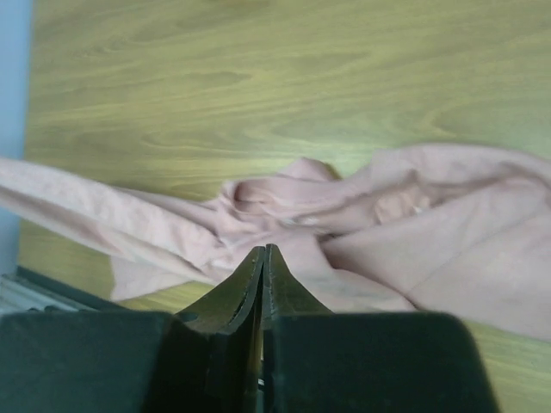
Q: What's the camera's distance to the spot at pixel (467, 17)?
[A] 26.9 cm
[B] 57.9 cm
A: A
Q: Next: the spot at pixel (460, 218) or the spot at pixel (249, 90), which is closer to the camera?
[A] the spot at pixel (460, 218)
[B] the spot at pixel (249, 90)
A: A
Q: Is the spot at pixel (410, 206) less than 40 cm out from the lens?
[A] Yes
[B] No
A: A
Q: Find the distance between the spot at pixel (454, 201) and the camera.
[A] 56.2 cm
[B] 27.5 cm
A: B
